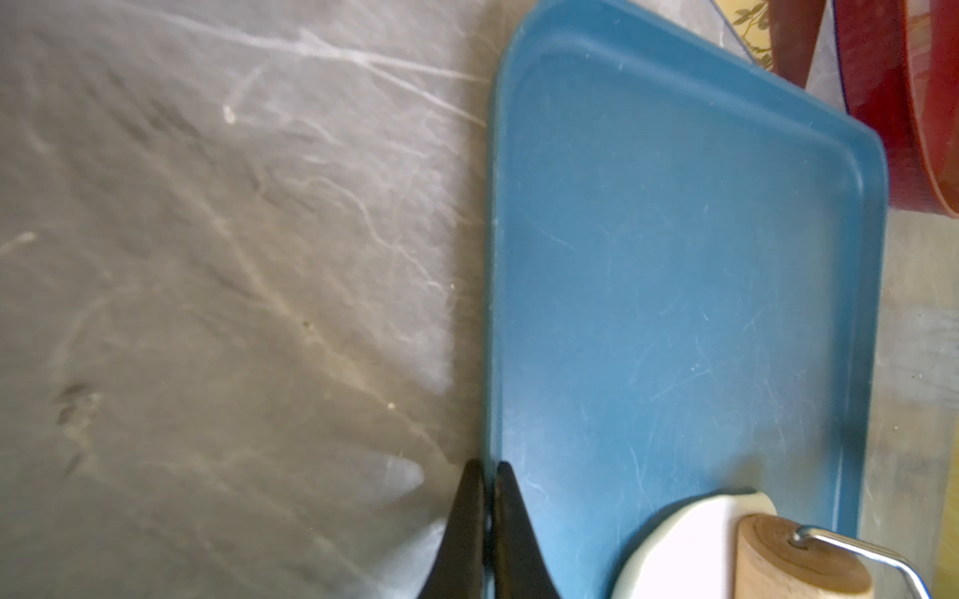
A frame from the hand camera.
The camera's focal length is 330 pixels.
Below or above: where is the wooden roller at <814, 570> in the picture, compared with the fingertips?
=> The wooden roller at <814, 570> appears below the fingertips in the picture.
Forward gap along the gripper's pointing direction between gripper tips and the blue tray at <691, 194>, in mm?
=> 71 millimetres ahead.
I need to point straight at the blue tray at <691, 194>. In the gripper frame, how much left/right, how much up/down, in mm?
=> The gripper should go 82 millimetres right and 60 millimetres up.
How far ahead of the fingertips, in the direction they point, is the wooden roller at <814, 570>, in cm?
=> 0.8 centimetres.
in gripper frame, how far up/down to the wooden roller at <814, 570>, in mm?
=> Move 65 millimetres down.
